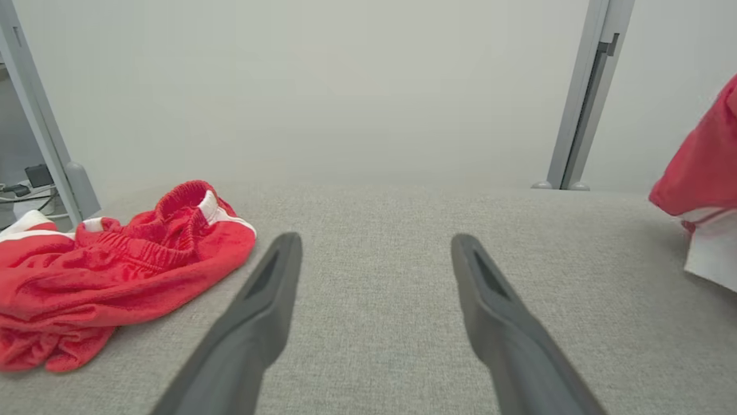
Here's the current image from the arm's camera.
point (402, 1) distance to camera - 62.0cm
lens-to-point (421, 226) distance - 36.3cm
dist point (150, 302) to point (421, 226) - 22.4cm
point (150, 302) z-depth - 25.9cm
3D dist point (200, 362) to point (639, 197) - 46.0cm
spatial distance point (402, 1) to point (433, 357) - 57.0cm
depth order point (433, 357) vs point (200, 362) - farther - Point (433, 357)
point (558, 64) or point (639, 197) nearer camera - Point (639, 197)
